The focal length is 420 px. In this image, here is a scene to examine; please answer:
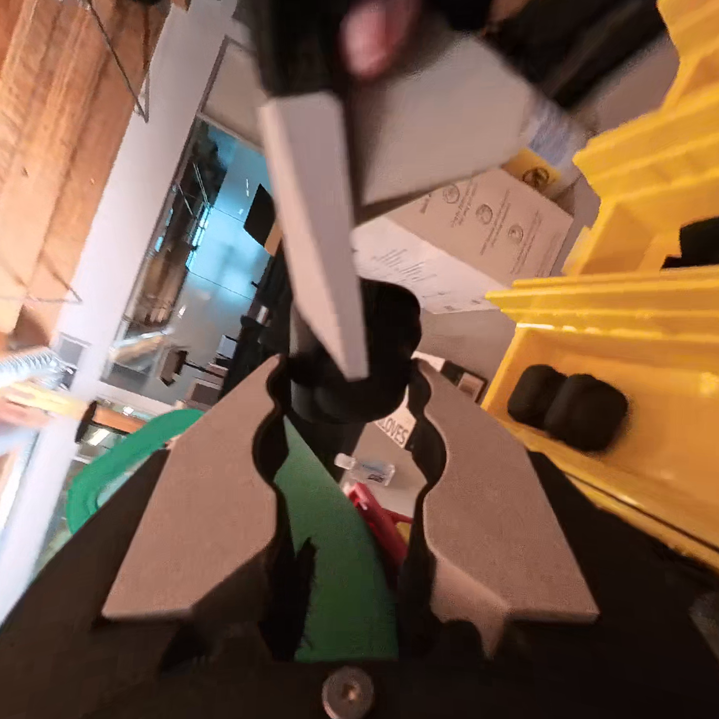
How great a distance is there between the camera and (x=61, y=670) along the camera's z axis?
0.051 metres

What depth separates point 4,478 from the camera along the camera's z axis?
4666 mm

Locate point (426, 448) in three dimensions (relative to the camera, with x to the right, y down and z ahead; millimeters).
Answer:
(16, 23, 103)

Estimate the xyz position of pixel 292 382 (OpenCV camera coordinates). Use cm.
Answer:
(-2.3, 0.9, 14.0)

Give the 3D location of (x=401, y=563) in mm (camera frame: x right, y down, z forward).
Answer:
(33, 164, 319)

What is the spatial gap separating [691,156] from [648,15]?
0.273 m

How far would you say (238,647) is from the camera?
0.053m

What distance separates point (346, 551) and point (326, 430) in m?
0.826

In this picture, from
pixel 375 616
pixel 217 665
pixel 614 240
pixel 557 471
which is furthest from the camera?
pixel 614 240

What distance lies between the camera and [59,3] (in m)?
4.081

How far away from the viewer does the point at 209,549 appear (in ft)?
0.223

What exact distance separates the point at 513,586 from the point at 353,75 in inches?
4.01

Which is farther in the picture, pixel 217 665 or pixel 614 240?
pixel 614 240

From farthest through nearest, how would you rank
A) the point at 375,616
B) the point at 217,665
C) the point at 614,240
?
the point at 614,240
the point at 375,616
the point at 217,665

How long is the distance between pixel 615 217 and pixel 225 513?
1.271 feet

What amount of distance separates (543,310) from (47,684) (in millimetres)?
343

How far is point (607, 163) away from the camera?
0.327 metres

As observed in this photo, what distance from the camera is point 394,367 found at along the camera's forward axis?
135mm

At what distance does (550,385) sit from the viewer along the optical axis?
0.349 meters

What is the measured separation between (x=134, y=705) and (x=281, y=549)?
29 mm

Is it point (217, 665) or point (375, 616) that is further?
point (375, 616)

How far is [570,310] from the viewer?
305 mm

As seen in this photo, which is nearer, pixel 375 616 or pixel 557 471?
pixel 557 471
